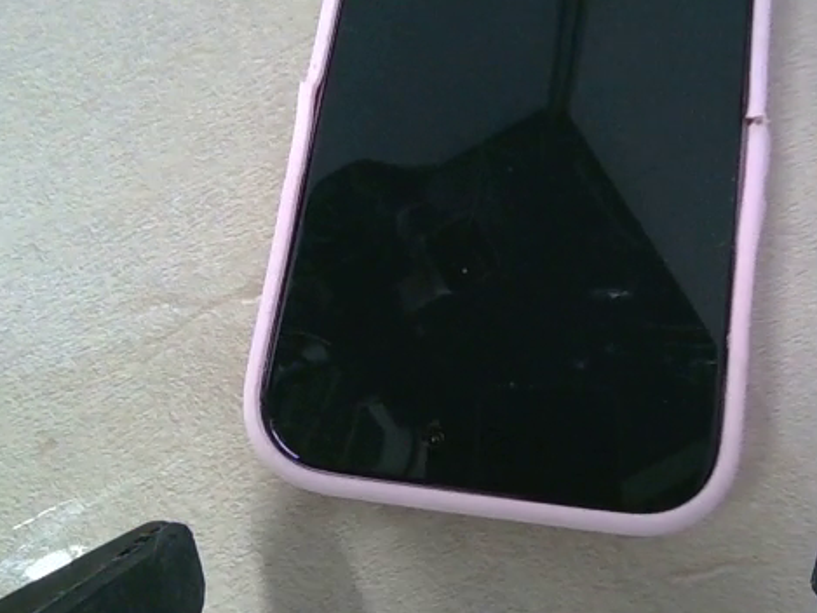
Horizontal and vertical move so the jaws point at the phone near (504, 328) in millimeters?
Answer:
1 mm to the left / 25 mm up
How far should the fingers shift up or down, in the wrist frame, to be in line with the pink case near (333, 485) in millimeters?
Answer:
7 mm up
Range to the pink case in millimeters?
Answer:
100 mm
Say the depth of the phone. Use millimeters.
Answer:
105 mm
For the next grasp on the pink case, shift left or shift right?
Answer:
Left
